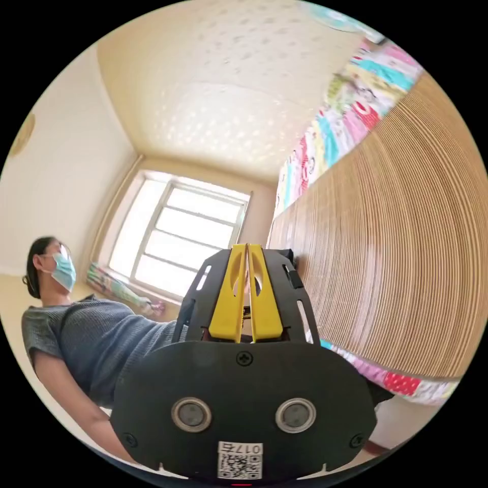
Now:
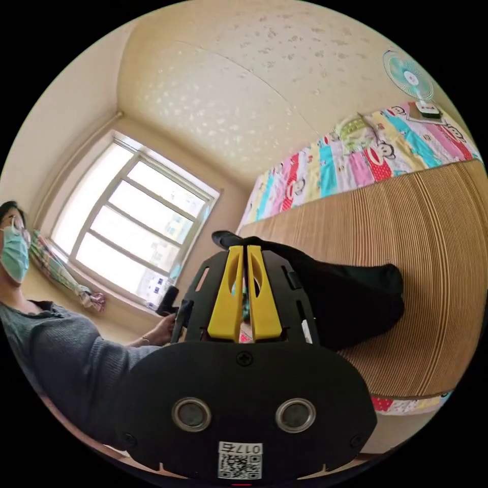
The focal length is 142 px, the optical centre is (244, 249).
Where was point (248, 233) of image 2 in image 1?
[279, 223]
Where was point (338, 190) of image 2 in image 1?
[341, 155]
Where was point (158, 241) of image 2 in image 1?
[206, 250]
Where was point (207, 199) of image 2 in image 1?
[241, 204]
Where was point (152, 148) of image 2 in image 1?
[180, 175]
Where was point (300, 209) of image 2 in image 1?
[314, 186]
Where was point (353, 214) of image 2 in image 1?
[357, 172]
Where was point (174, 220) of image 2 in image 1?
[217, 230]
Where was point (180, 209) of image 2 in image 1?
[219, 219]
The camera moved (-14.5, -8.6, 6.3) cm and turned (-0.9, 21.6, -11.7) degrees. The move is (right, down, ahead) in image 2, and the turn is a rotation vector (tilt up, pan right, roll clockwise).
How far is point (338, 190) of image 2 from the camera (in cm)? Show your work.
In image 1: (341, 155)
Lens distortion: too large to triangulate
Depth by eye ≈ 60.4 cm
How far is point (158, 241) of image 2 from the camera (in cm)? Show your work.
In image 1: (206, 250)
Lens distortion: too large to triangulate
Depth by eye ≈ 158.8 cm
